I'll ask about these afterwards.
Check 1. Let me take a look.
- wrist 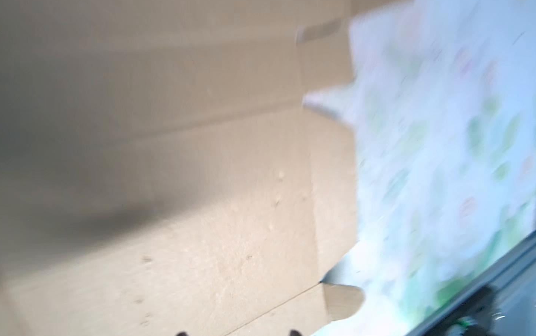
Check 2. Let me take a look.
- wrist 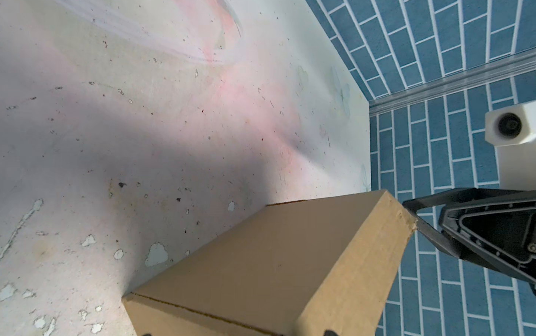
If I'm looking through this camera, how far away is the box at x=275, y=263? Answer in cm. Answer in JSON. {"answer_cm": 15}
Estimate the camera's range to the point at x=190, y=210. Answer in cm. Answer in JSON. {"answer_cm": 23}
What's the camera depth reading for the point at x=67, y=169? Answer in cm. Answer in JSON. {"answer_cm": 16}
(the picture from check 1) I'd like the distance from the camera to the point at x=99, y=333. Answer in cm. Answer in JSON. {"answer_cm": 13}
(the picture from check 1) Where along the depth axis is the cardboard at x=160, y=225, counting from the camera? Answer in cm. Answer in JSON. {"answer_cm": 14}
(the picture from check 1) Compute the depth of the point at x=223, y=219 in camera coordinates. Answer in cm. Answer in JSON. {"answer_cm": 16}
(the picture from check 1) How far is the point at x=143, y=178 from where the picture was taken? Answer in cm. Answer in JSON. {"answer_cm": 14}
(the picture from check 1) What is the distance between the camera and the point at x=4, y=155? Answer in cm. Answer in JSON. {"answer_cm": 10}
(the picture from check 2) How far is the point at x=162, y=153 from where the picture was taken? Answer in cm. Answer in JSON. {"answer_cm": 22}
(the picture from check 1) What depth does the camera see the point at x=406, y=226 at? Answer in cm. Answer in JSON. {"answer_cm": 28}
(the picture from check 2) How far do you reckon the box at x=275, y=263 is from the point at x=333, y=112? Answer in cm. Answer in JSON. {"answer_cm": 47}
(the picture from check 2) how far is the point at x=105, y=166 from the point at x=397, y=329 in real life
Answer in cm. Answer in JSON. {"answer_cm": 77}
